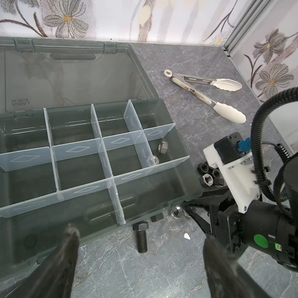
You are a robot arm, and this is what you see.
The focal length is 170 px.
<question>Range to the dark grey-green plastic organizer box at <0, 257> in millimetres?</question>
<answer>About 187mm from the camera.</answer>
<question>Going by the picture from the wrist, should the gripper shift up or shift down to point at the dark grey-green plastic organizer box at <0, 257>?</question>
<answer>That's a move down.</answer>
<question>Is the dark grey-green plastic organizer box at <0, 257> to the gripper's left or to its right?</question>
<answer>I'm going with left.</answer>
